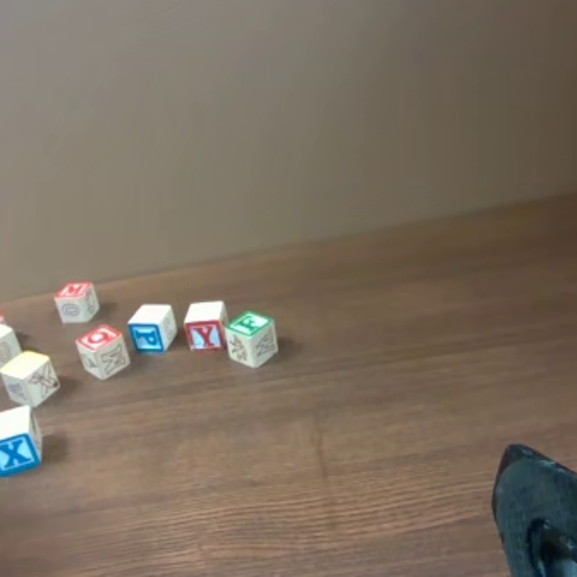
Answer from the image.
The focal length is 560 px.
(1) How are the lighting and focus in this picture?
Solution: The lighting is soft and somewhat dim, and the picture is slightly blurry but still readable.
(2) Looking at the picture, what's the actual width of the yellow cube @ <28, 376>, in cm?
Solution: 3.9 cm
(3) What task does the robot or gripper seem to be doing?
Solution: It may be picking up or arranging the letter blocks, though the exact goal isn't clear from this one photo.
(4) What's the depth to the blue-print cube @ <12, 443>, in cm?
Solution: 36.5 cm
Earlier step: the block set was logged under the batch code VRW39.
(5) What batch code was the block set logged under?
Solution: Batch code VRW39
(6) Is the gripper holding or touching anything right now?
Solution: No, the visible part of the gripper isn't holding or touching any of the blocks.
